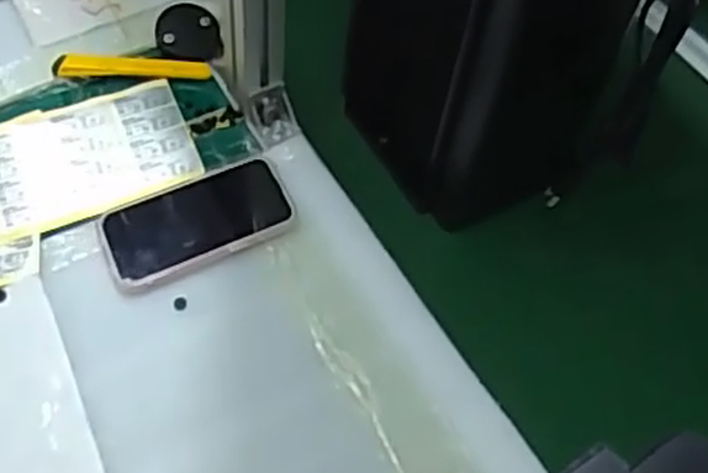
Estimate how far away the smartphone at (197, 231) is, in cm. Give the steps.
Edge pixels: (108, 262), (286, 193)
True size across the line of sight ≈ 15.5 cm
Size in pixels = sqrt((286 - 108)^2 + (262 - 193)^2) = 191 px
Focal length ≈ 870 px
Distance = focal length * true size / size in pixels = 870 * 15.5 / 191 = 70.6 cm
